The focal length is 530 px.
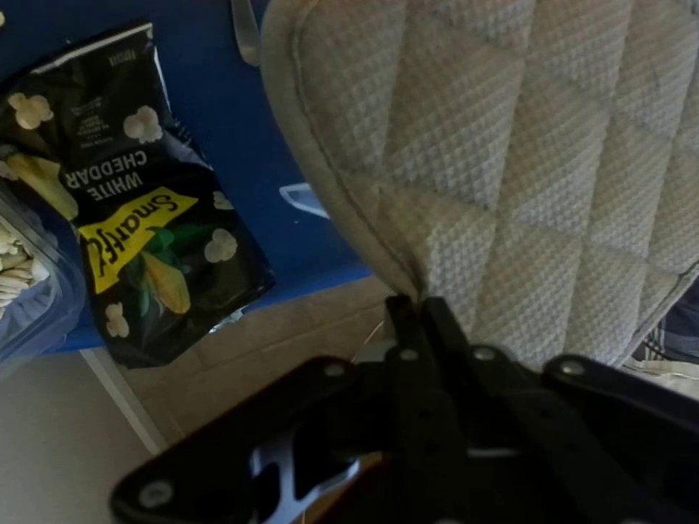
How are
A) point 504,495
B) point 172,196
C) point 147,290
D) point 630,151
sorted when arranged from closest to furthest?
point 504,495
point 630,151
point 147,290
point 172,196

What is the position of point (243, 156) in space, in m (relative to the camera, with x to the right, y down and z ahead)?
(-0.067, -0.067, 0.333)

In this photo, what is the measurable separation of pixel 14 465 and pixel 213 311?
79.8 cm

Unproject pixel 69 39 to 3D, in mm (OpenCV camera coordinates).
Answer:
(-150, -119, 280)

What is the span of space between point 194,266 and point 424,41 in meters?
0.16

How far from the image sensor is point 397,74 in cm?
16.0

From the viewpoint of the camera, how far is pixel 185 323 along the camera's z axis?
0.27 meters

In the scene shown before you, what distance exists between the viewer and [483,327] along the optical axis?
18.2cm

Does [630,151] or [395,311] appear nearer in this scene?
[395,311]

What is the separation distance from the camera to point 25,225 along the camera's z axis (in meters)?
0.25

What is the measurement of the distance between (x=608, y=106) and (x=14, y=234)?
26.5 cm

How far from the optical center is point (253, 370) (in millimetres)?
1532

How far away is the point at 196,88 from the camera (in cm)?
30.9

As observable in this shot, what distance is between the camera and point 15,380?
935 millimetres

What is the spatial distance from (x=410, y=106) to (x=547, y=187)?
61 millimetres

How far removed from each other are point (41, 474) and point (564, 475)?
1.06m

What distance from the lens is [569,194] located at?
19.6cm

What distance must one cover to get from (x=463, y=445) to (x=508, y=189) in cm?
11.3

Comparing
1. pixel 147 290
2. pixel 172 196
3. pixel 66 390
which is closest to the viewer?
pixel 147 290

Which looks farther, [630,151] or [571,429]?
[630,151]

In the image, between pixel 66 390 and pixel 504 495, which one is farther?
pixel 66 390

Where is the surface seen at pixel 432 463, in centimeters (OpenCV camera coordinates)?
(1.3, 3.2, 8.4)

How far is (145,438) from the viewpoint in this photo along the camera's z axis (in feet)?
4.70
